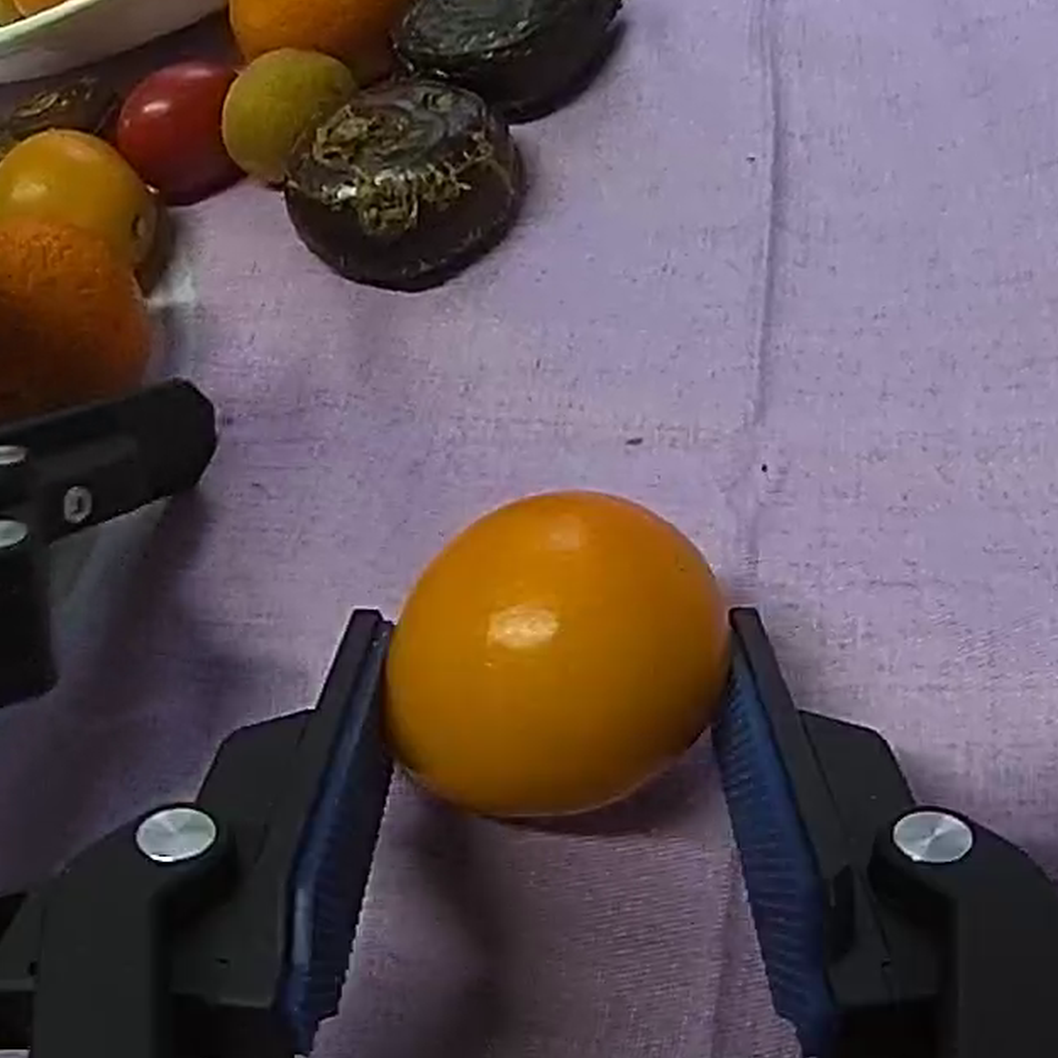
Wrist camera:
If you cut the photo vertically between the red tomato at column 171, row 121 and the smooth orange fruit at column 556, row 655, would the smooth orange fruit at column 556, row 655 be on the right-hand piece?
Yes

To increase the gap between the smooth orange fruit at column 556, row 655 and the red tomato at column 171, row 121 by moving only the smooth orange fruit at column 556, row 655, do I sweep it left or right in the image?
Right

